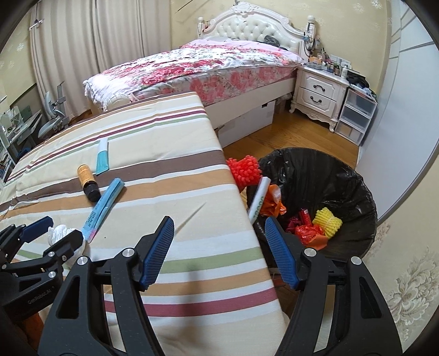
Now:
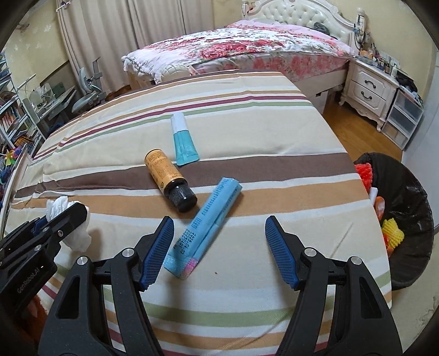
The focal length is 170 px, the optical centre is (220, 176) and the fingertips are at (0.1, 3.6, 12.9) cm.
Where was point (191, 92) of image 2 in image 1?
[118, 120]
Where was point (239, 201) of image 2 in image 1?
[123, 193]
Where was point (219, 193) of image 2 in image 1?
[109, 187]
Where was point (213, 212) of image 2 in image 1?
[104, 199]
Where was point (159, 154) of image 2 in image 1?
[84, 167]
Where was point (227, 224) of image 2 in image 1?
[114, 207]
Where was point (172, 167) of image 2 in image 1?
[89, 175]
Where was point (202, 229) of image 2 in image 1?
[98, 210]
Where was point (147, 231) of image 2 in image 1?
[75, 217]
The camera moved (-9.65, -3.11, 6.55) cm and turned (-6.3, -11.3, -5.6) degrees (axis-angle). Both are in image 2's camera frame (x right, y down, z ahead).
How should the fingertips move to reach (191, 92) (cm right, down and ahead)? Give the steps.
Match in image 1: (118, 120)
Lens distortion: too large to triangulate
Depth: about 26.9 cm
Right of the camera: about -5.1 cm
Down from the camera: about -14.8 cm
From the fingertips = (right, down, depth) - fingertips = (-5.1, -14.8, 26.9) - (0.1, 3.6, 12.9) = (-5.2, -18.4, 14.0) cm
Would the fingertips close on that exact spot? no
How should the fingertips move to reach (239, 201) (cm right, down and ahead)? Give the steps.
Match in image 1: (123, 193)
Lens distortion: too large to triangulate
Depth: about 13.8 cm
Right of the camera = (x - centre x) * depth / focal length = (239 - 220) * 13.8 / 170 = 1.5 cm
Down from the camera = (y - centre y) * depth / focal length = (201 - 176) * 13.8 / 170 = 2.0 cm
From the fingertips = (right, down, depth) - fingertips = (1.5, 2.0, 13.8) - (0.1, 3.6, 12.9) = (1.4, -1.6, 0.9) cm
Would the fingertips close on that exact spot? maybe
